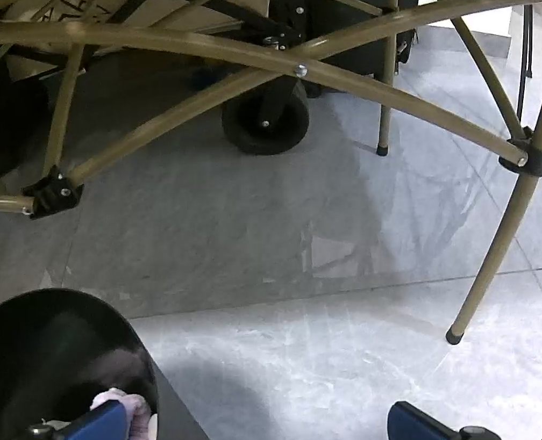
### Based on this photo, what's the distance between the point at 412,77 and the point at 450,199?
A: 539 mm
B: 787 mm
A

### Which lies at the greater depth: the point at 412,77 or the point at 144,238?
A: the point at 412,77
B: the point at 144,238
A

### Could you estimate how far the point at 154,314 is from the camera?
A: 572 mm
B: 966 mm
A

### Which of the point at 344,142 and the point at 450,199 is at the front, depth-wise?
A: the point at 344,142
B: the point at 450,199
B

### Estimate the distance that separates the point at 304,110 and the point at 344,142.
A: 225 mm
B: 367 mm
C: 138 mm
C

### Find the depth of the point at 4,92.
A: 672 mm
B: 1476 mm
A

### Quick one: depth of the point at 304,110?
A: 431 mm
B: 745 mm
B

